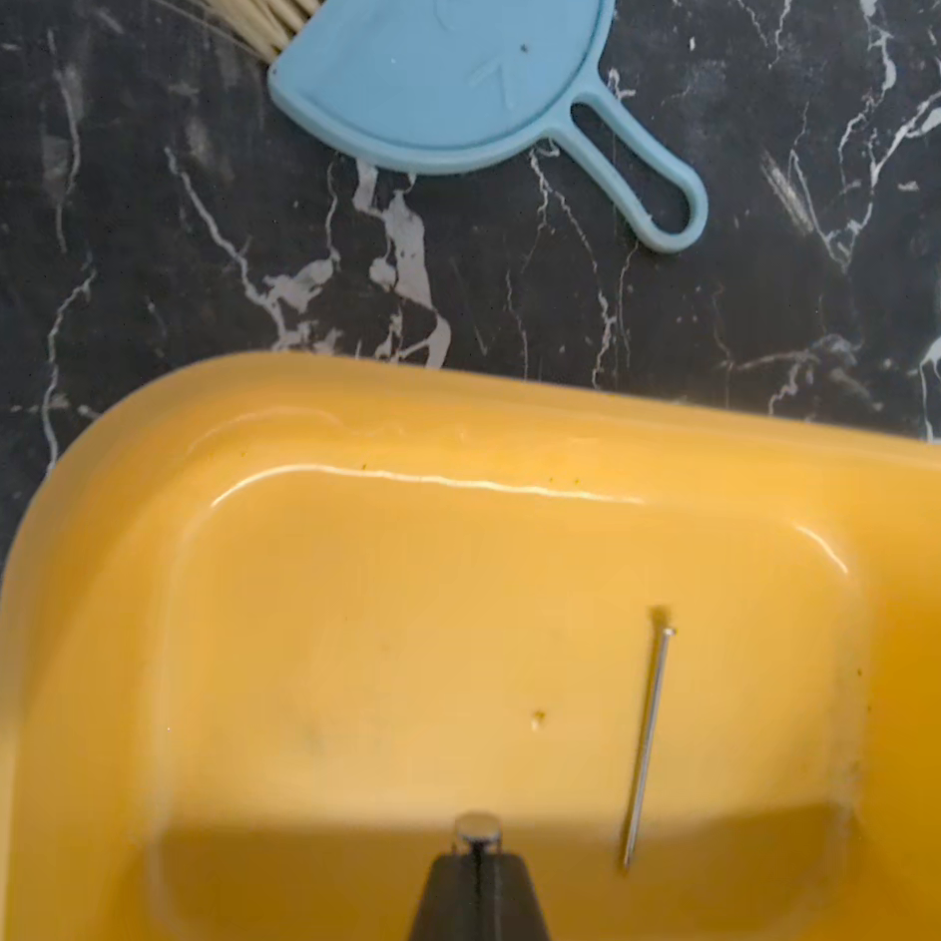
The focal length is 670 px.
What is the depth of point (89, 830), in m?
0.15
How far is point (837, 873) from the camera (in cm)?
22.2
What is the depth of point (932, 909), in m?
0.19
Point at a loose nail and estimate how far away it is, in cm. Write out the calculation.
Position in the image: (647, 744)
Opposite edges: (623, 870), (667, 624)
Apparent size = sqrt((667 - 623)**2 + (870 - 624)**2) = 250 px
Physical size ~ 7.3 cm
Depth = focal length * physical size / apparent size = 670 * 7.3 / 250 = 19.6 cm
